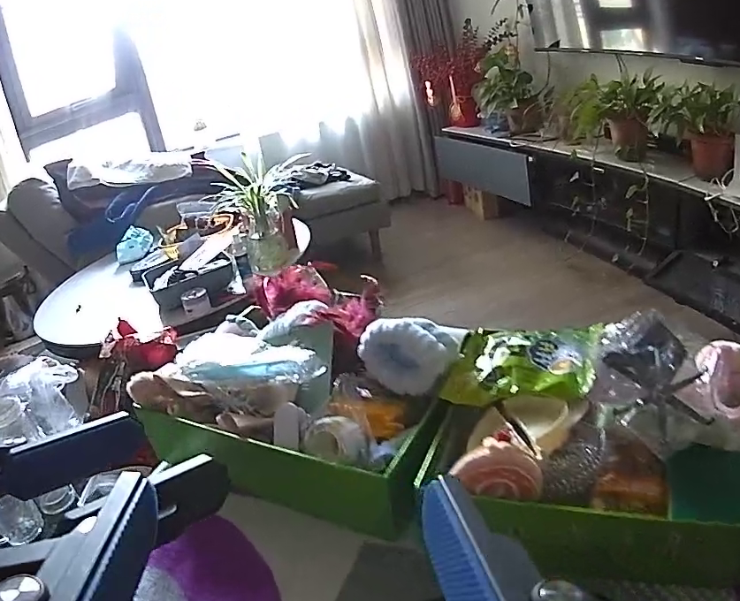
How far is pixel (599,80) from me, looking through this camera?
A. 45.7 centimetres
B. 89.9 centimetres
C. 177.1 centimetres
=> C. 177.1 centimetres
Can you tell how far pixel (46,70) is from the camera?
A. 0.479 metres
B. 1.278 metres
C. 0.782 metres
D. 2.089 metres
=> D. 2.089 metres
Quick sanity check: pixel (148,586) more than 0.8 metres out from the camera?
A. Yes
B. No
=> B. No
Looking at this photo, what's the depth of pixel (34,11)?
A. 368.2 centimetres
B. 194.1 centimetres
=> B. 194.1 centimetres
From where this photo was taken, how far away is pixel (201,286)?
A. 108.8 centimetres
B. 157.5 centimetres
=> A. 108.8 centimetres
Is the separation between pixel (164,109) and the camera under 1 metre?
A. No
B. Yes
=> A. No
